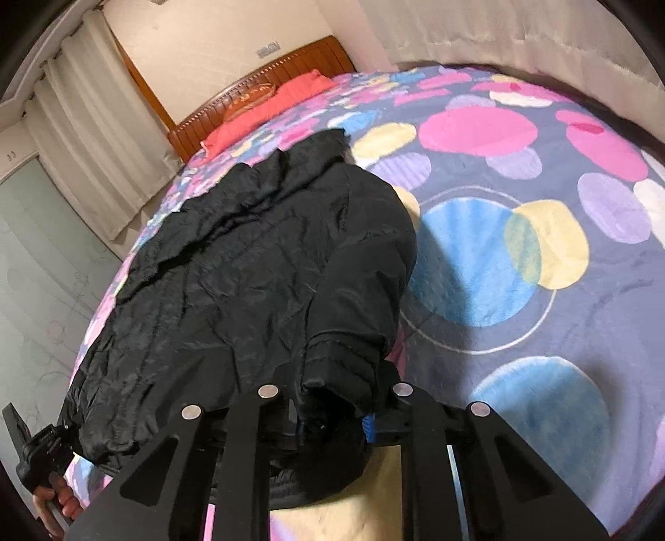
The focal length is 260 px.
Need depth of the point at column 275, row 324 from the camera. In m, please. Digits only.
0.17
Give me the direct distance from the point at column 156, row 202 to the point at column 275, row 324. In m, please. Digits only.
2.28
What's the camera's distance to the point at column 156, row 202 in m? Digits only.
1.73
Which sits further from the lens, the point at column 222, row 333 or the point at column 294, row 415?
point at column 222, row 333
